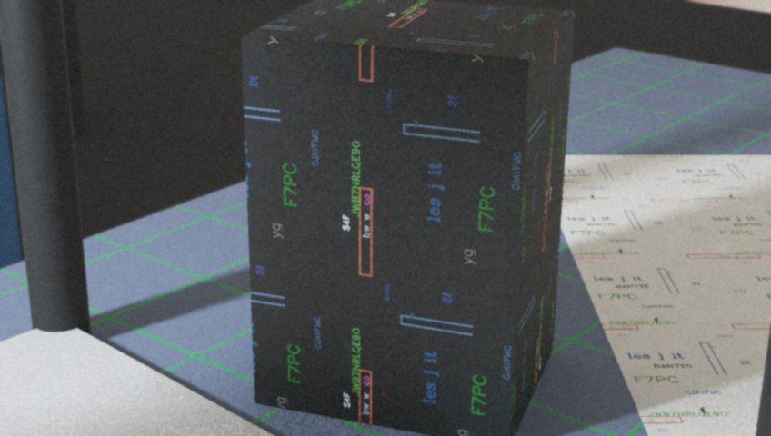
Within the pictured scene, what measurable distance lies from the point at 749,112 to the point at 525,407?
384 millimetres

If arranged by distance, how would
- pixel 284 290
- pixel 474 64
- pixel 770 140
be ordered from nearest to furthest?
pixel 474 64 < pixel 284 290 < pixel 770 140

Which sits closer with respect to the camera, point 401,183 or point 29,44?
point 401,183

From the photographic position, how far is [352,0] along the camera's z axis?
1.314 feet

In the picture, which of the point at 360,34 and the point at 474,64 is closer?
the point at 474,64

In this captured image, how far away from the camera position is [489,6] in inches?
15.46

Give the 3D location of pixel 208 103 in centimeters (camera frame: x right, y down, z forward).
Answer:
(-52.0, -33.8, 359.8)

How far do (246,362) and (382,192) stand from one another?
0.331ft

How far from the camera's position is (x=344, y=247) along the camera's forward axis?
1.201 feet

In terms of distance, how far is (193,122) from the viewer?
341.9 centimetres

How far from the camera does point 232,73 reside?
3.921 meters

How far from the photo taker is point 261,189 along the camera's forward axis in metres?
0.368

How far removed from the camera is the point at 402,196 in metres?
0.354

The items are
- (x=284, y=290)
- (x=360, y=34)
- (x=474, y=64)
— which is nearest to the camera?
(x=474, y=64)

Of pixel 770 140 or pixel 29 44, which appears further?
pixel 770 140

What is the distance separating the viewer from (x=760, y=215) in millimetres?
558

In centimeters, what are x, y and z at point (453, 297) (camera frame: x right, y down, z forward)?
(2.0, 2.3, 36.0)

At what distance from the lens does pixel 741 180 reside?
0.603 meters

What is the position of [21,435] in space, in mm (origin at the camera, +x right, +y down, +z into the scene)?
(-109, 65, 364)

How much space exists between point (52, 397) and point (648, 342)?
207mm

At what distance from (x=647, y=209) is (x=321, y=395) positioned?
235 millimetres

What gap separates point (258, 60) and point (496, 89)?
7.1 centimetres

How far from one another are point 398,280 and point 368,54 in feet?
0.224
